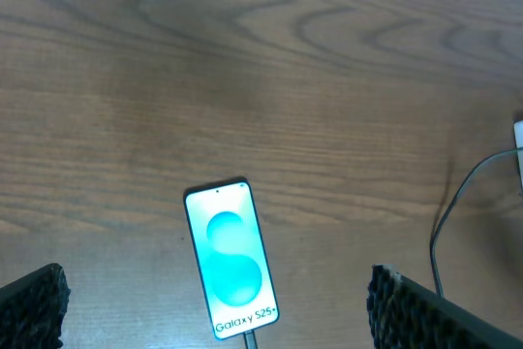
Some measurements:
> How much more forward travel do the fingers need to be level with the phone at column 220, row 208?
21.8 centimeters from the fingertips.
> The phone at column 220, row 208 sideways from the fingers: how far?
Should be 0.4 centimeters to the left.
